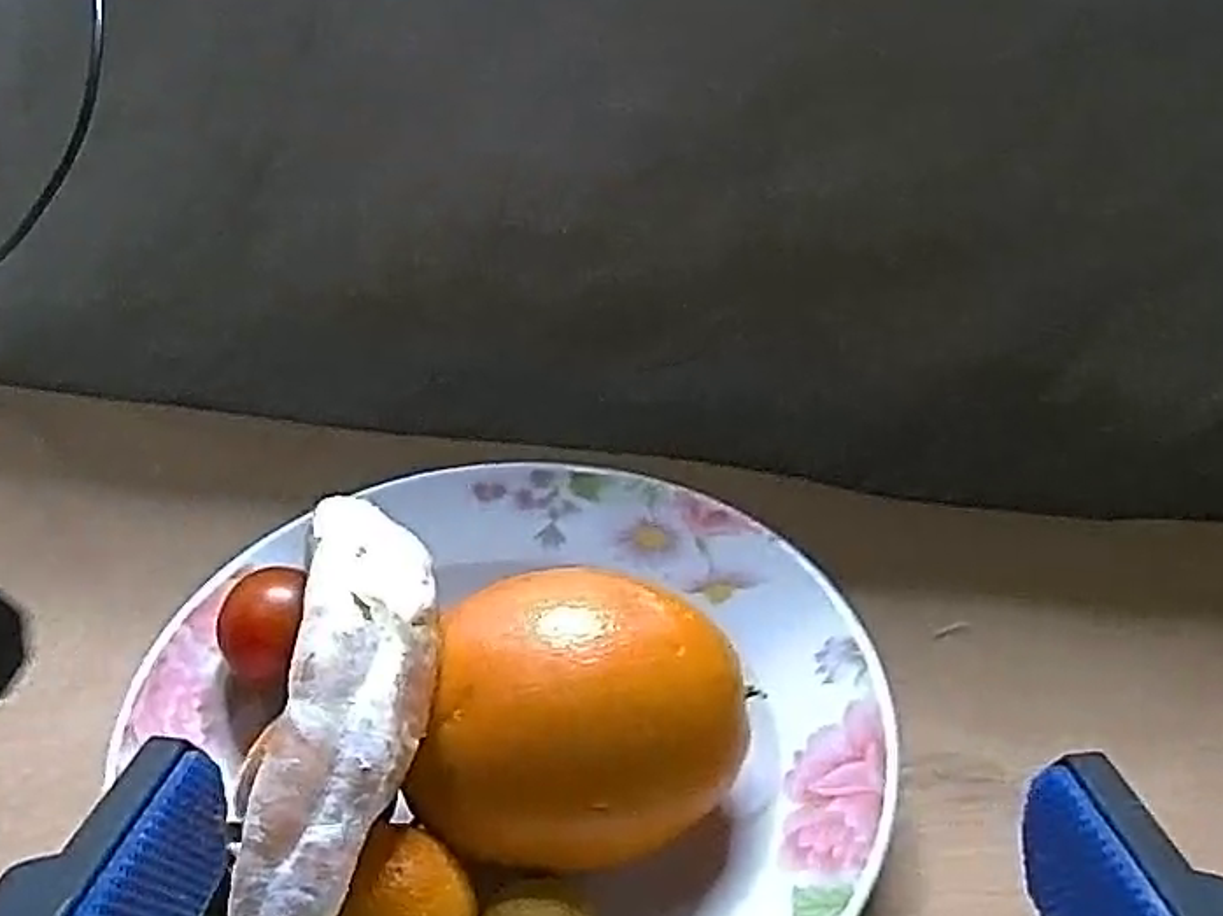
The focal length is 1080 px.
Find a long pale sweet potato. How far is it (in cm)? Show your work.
Position in the image: (347, 743)
Opposite edges: (271, 723), (412, 761)
Apparent size = √((412 - 271)² + (761 - 723)²) = 146 px
True size ≈ 2.6 cm
Distance from the camera = focal length · true size / apparent size = 1080 · 2.6 / 146 = 19.2 cm
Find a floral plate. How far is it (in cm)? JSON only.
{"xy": [812, 848], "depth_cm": 21.0}
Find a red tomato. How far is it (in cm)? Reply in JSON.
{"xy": [263, 624], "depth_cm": 23.8}
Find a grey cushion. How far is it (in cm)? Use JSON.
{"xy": [610, 147], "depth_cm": 28.1}
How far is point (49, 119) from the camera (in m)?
0.308
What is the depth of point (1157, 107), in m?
0.236
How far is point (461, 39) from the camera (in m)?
0.269
